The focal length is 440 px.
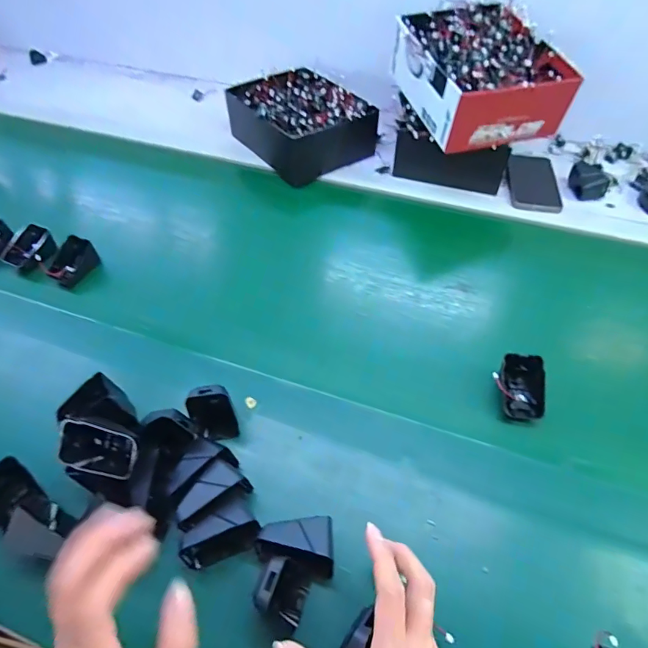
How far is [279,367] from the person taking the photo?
890 mm

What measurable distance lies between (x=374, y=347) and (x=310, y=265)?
0.725 feet

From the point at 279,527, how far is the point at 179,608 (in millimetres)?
121

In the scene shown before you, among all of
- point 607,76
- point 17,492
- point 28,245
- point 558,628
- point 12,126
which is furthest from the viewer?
point 12,126

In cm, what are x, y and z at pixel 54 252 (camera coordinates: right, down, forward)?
(-38.7, -10.3, 62.6)

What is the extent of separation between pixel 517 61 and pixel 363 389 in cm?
63.2

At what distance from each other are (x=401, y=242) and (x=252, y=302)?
348 mm

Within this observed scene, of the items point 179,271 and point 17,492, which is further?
point 179,271

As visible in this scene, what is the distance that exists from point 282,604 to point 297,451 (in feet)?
0.44

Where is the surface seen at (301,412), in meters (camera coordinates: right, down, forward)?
(-0.026, 0.100, 0.494)

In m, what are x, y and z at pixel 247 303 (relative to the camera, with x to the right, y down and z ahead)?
(-0.149, -0.040, 0.851)

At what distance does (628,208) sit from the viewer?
0.72 m

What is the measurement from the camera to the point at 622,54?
0.79 metres

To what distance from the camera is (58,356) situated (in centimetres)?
57.3

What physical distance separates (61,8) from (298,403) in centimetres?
140.1

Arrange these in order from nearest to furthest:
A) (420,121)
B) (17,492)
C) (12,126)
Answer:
(17,492) < (420,121) < (12,126)

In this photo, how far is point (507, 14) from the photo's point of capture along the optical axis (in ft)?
2.21

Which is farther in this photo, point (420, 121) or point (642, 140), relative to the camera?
point (642, 140)

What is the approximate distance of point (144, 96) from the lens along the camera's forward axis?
1045 mm

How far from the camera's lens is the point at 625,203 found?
0.72 m

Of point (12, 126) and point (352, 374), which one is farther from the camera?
point (12, 126)

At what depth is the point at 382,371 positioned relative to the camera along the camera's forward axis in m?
0.94

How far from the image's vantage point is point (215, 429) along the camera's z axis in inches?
18.02
